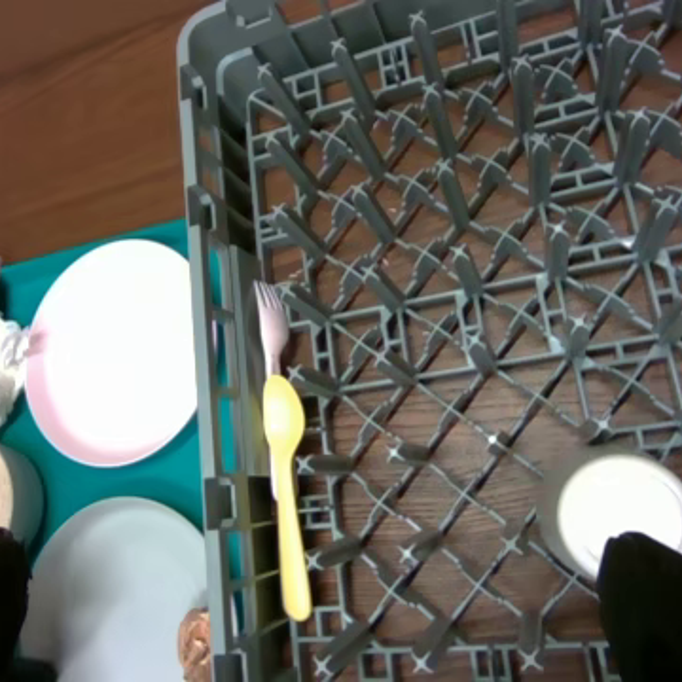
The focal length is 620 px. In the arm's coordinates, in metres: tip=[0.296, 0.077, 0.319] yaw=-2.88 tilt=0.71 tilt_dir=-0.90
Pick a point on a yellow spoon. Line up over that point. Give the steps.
Yellow spoon: at (281, 400)
Where the gripper would land: (478, 494)
Error right in the picture ≈ -0.119 m
Error up in the picture ≈ 0.060 m
Picture right, in the arm's axes = (cos(yaw), sin(yaw)) = (cos(-2.88), sin(-2.88)) = (-0.966, -0.259)
Picture up, in the arm's axes = (-sin(yaw), cos(yaw)) = (0.259, -0.966)
Move = error right × picture right + error up × picture up = -0.119 × (-0.966, -0.259) + 0.060 × (0.259, -0.966) = (0.130, -0.027) m
New position = tip + move = (0.296, 0.077) + (0.130, -0.027) = (0.426, 0.050) m
Distance to move = √(0.130² + (-0.027)²) = 0.133 m
Already lined up (within 0.02 m)? 0.133 ≥ 0.02, so no
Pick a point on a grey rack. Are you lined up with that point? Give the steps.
Grey rack: at (571, 209)
Where the gripper would land: (478, 494)
Error right in the picture ≈ 0.068 m
Error up in the picture ≈ 0.181 m
Picture right, in the arm's axes = (cos(yaw), sin(yaw)) = (cos(-2.88), sin(-2.88)) = (-0.966, -0.259)
Picture up, in the arm's axes = (-sin(yaw), cos(yaw)) = (0.259, -0.966)
Move = error right × picture right + error up × picture up = 0.068 × (-0.966, -0.259) + 0.181 × (0.259, -0.966) = (-0.019, -0.192) m
New position = tip + move = (0.296, 0.077) + (-0.019, -0.192) = (0.277, -0.115) m
Distance to move = √((-0.019)² + (-0.192)²) = 0.193 m
Lined up (within 0.02 m)? 0.193 ≥ 0.02, so no
